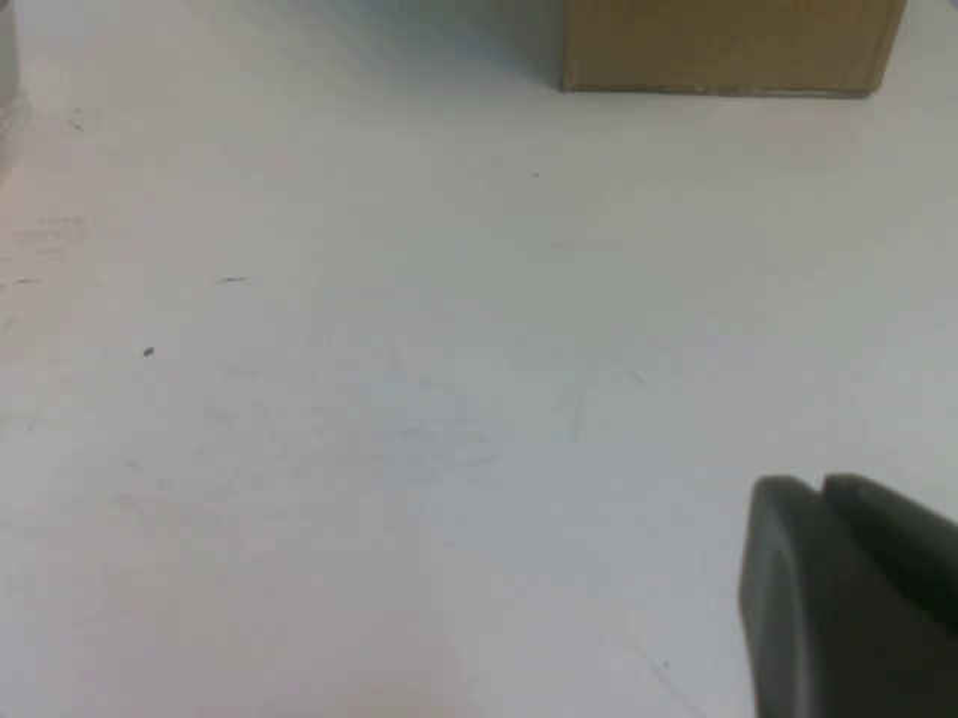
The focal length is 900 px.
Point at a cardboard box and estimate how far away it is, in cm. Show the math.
Position in the image: (732, 47)
Endpoints: (563, 48), (891, 48)
Size in the image = 891 - 563 = 328 px
Physical size ~ 15.4 cm
Depth = focal length * physical size / size in the image = 900 * 15.4 / 328 = 42.3 cm
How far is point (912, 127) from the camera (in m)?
0.423
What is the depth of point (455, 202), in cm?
39.7
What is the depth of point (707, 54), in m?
0.444
